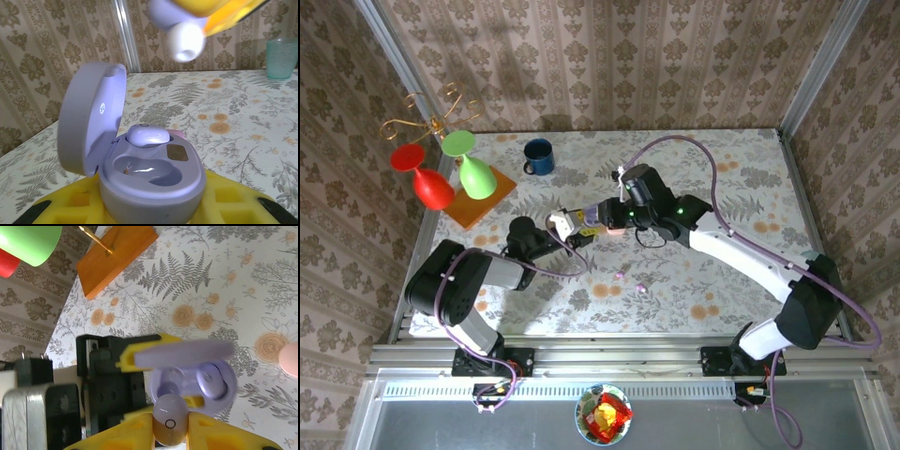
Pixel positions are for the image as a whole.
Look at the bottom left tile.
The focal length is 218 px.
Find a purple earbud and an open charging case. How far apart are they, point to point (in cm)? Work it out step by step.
Purple earbud: pixel (169, 416), depth: about 8.5 cm
Open charging case: pixel (183, 380), depth: about 14.6 cm
Gap in the image plane: about 1.1 cm
Depth gap = 14.6 - 8.5 = 6.1 cm
Distance = sqrt(gap in the image plane^2 + depth gap^2) = sqrt(1.1^2 + 6.1^2) = 6.2 cm
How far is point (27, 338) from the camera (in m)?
0.59
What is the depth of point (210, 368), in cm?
13.7
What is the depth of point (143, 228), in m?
0.45
